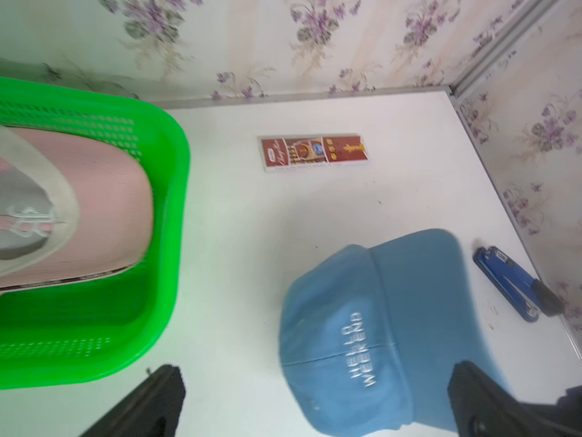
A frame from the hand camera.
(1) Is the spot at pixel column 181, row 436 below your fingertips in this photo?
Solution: yes
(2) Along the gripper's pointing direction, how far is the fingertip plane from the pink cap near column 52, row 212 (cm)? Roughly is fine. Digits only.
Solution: 23
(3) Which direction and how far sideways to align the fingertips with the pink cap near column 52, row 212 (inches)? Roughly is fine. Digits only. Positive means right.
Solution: -12
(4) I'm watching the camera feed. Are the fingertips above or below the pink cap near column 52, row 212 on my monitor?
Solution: below
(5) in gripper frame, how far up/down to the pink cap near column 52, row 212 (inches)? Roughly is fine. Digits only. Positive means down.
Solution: 2
